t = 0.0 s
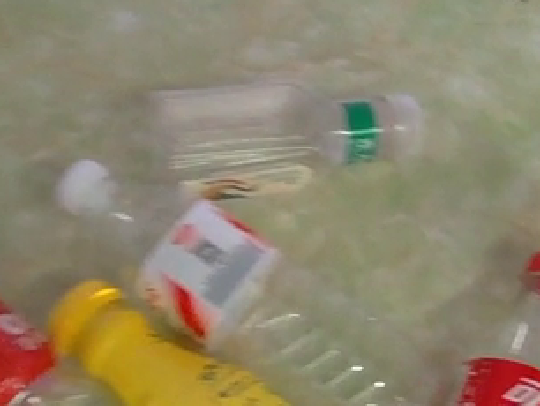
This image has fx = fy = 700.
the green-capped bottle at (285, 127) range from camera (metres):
0.407
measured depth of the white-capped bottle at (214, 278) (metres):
0.345
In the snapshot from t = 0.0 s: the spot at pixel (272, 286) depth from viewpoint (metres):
0.356
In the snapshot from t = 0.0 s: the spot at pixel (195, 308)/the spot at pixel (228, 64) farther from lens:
spot at pixel (228, 64)
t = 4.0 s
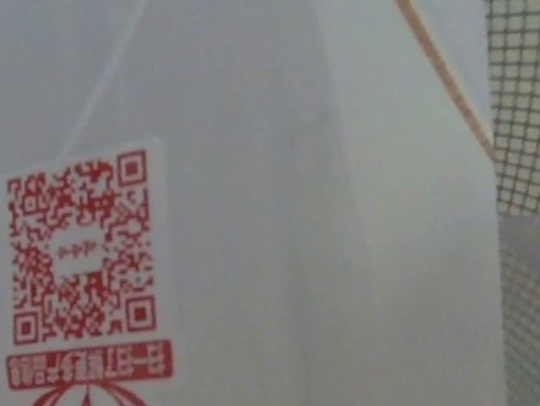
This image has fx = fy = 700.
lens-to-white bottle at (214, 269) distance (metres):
0.058
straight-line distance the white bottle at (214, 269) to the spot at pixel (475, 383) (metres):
0.028
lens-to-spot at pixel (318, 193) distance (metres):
0.059
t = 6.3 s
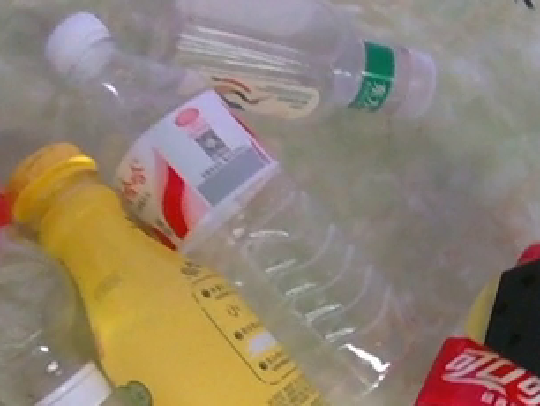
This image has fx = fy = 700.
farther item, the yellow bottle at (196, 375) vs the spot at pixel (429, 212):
spot at pixel (429, 212)
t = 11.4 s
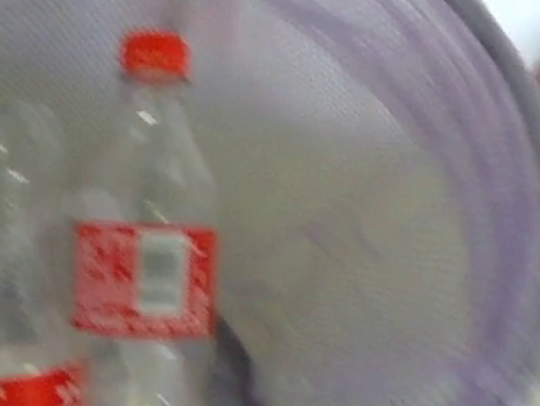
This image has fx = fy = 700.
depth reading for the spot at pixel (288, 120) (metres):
0.300
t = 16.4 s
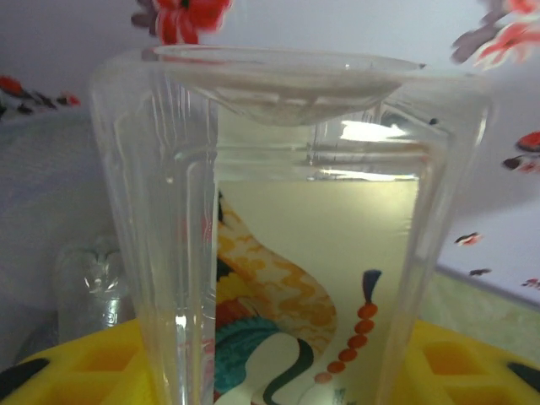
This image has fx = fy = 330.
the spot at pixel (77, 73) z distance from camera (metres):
0.388
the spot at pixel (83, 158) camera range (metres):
0.164
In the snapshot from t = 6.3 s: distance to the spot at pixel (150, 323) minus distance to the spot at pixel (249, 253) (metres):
-0.042
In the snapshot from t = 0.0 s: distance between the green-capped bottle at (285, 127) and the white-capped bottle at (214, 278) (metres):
0.107
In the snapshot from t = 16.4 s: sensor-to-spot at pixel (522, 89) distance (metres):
0.345
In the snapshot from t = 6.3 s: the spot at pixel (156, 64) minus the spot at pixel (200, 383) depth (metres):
0.087
